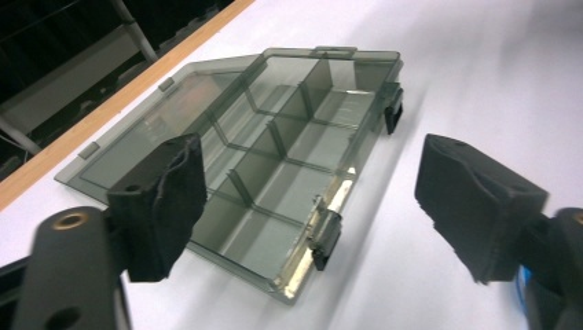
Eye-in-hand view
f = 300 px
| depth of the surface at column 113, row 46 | 1567mm |
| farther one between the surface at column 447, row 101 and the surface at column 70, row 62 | the surface at column 70, row 62 |
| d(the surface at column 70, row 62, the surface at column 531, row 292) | 1853mm |
